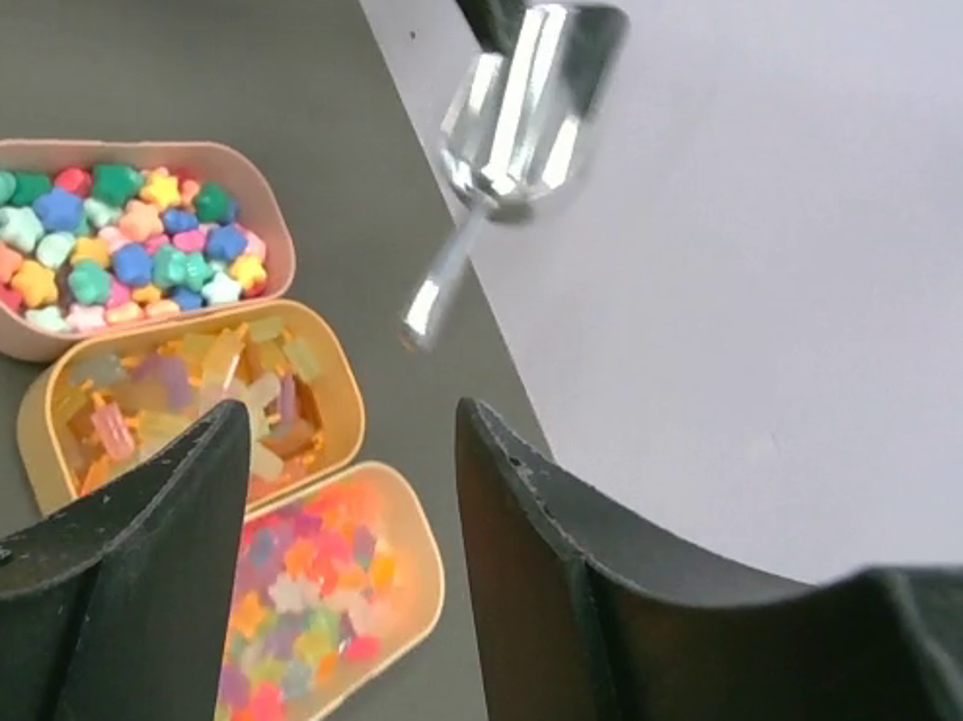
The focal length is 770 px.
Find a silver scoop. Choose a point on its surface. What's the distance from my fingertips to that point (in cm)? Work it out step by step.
Where the fingertips would meet: pixel (351, 420), depth ≈ 14.9 cm
Silver scoop: pixel (515, 133), depth ≈ 30.4 cm
Forward = object depth - fingertip depth = 30.4 - 14.9 = 15.5 cm
Right of the fingertips ≈ 6.2 cm
Down from the fingertips ≈ -9.3 cm
Distance = √(forward² + right² + down²) = √(15.5² + 6.2² + (-9.3)²) = 19.1 cm
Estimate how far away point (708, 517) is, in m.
0.598
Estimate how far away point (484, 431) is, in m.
0.128
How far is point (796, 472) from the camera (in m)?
0.554
